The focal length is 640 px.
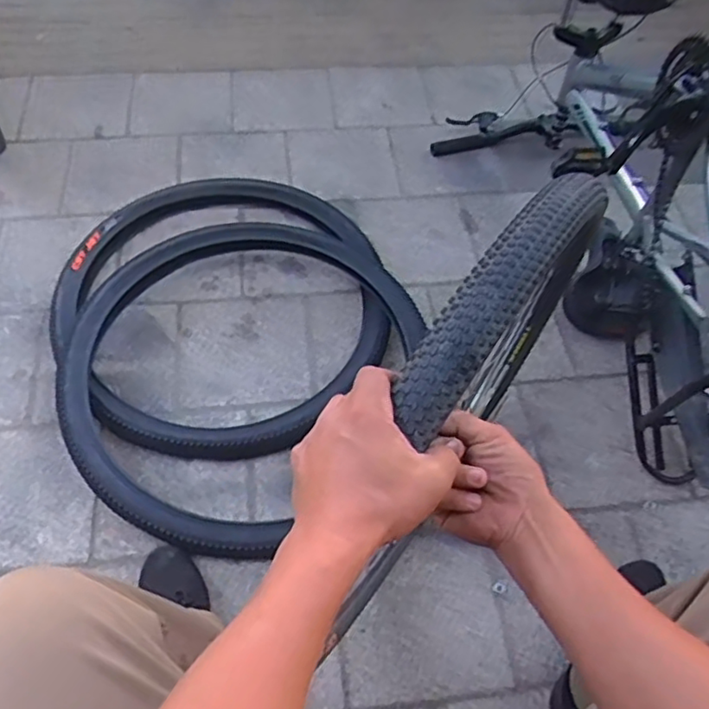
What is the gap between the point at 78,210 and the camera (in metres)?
1.354

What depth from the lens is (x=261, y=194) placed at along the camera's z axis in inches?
52.79

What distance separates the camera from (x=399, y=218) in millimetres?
1358

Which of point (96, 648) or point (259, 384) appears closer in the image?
point (96, 648)

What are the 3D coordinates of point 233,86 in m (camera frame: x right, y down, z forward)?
(-0.288, -0.642, 1.527)

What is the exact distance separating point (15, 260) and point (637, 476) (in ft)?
4.081

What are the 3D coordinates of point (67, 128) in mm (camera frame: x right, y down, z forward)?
(-653, -514, 1452)

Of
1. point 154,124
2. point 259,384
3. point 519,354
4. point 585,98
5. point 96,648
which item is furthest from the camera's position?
point 154,124

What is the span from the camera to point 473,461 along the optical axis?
0.553m

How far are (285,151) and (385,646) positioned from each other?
1.029 metres

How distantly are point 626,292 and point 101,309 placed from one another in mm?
948

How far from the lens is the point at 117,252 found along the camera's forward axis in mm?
1294

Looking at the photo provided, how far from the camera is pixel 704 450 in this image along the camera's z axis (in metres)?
1.010

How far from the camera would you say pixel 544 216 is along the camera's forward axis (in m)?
0.538

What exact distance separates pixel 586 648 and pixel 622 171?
0.931 m

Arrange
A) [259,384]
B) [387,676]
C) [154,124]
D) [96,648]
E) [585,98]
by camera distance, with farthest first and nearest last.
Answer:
[154,124] → [585,98] → [259,384] → [387,676] → [96,648]

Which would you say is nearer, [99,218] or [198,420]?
[198,420]

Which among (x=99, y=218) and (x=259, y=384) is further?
(x=99, y=218)

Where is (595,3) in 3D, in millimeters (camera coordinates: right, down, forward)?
(440, -642, 1167)

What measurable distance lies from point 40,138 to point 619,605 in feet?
4.800

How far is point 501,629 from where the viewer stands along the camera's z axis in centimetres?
96.4

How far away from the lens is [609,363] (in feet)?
4.022

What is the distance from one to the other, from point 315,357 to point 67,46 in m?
1.124
